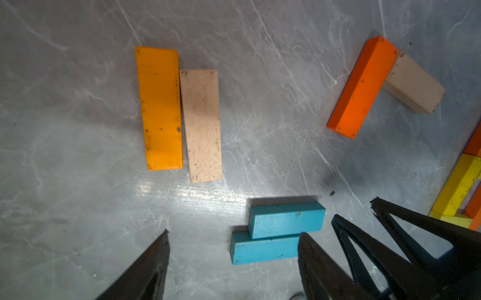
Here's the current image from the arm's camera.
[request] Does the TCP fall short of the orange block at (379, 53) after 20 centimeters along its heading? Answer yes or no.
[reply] no
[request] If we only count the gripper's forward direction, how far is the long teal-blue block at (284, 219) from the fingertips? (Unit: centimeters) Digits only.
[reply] 7.1
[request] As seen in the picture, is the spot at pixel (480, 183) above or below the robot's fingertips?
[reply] above
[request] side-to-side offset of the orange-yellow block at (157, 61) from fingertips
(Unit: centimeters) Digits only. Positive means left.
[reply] +5.5
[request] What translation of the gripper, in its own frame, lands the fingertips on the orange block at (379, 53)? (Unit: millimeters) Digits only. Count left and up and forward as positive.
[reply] -138, +91, +118
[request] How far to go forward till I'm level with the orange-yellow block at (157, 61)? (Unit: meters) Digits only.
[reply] 0.071
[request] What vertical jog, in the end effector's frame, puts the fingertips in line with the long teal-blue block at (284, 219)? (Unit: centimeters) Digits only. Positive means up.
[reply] -6.4
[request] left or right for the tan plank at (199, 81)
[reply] left
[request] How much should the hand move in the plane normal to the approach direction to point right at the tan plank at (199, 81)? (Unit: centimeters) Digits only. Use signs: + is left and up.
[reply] +2.8, +7.2
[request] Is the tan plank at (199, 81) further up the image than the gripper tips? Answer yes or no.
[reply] yes
